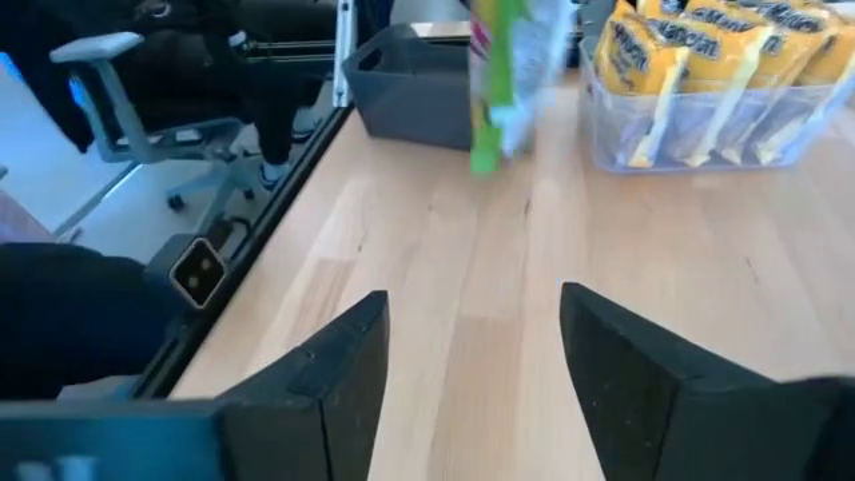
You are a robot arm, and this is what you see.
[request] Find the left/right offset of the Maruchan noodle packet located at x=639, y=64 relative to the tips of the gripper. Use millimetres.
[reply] Right by 166 mm.
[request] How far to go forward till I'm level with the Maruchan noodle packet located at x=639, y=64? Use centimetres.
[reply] Roughly 28.9 cm.
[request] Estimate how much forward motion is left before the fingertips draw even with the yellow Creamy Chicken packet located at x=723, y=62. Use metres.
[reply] Roughly 0.272 m.
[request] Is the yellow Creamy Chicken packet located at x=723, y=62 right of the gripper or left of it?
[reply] Right.
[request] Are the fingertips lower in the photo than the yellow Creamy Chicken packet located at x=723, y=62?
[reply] Yes.
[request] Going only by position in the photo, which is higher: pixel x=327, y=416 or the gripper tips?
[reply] The gripper tips.
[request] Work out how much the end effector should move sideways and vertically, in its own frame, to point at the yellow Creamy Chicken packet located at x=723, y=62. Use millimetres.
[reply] Right by 224 mm; up by 67 mm.
